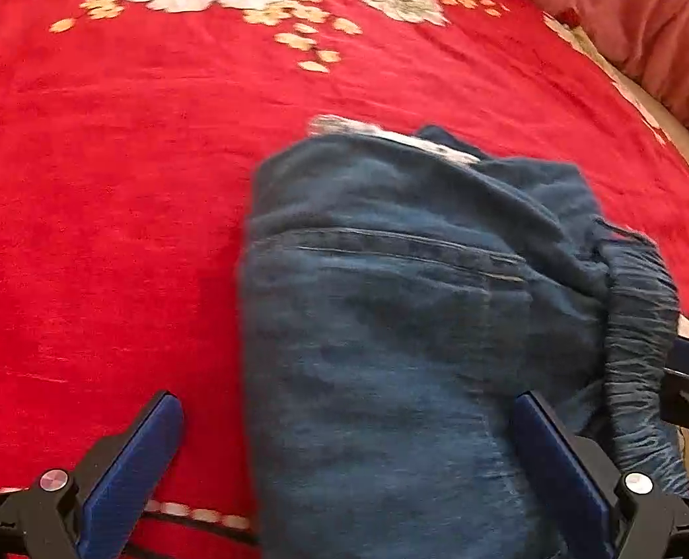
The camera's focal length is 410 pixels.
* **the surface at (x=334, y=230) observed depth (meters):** 0.107
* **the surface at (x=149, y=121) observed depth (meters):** 0.164
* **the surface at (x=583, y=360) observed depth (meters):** 0.113
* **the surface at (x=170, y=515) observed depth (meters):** 0.091
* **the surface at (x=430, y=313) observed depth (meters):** 0.101
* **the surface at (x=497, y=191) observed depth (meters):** 0.124
